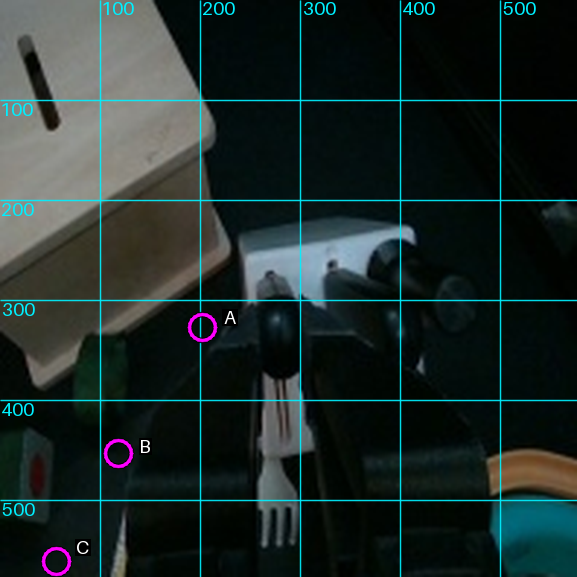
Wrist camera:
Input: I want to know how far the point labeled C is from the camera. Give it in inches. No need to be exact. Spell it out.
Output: Ten inches.
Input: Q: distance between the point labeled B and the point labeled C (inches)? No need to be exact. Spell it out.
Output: Two inches.
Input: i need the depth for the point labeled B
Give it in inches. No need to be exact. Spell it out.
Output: Eleven inches.
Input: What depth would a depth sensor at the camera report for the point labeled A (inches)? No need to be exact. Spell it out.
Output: Twelve inches.
